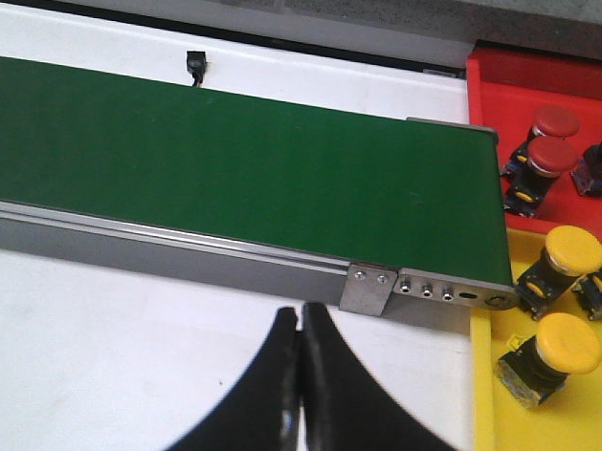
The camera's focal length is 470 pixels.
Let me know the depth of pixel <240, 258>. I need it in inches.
13.1 inches
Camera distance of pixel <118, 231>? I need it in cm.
33.0 centimetres
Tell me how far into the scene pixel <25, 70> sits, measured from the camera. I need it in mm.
409 millimetres
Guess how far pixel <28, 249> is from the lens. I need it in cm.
37.9 centimetres
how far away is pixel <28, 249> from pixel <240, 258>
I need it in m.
0.181 metres
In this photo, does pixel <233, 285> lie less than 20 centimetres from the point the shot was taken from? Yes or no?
No
